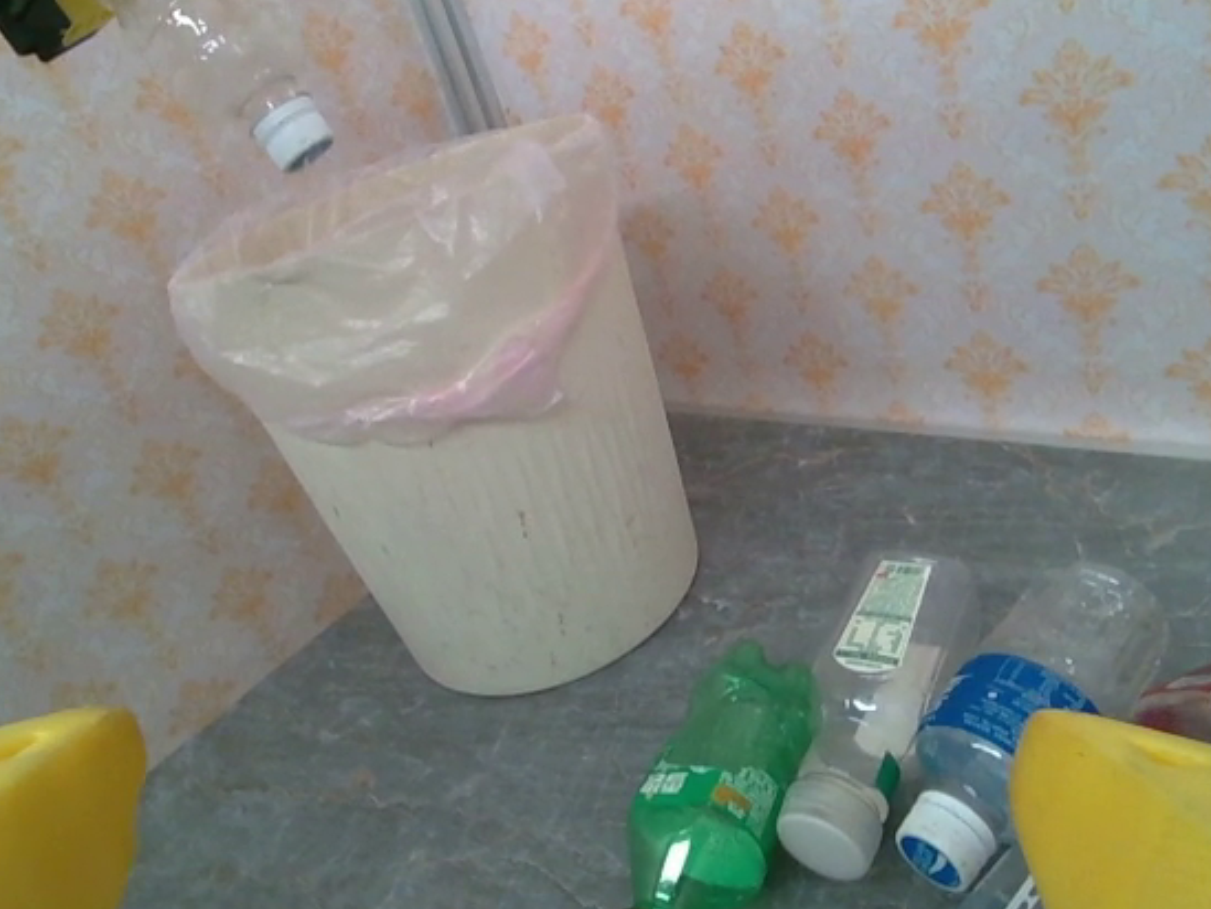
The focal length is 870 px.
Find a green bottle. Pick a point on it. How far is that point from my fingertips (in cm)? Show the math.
Where the fingertips would meet: pixel (581, 751), depth ≈ 9.3 cm
Green bottle: pixel (709, 799), depth ≈ 35.4 cm
Forward = object depth - fingertip depth = 35.4 - 9.3 = 26.1 cm
Right of the fingertips ≈ 5.4 cm
Down from the fingertips ≈ 11.8 cm
Straight-line distance = sqrt(forward^2 + right^2 + down^2) = sqrt(26.1^2 + 5.4^2 + 11.8^2) = 29.1 cm
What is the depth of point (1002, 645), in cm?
37.1
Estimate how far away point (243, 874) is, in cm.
48.2
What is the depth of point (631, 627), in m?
0.53
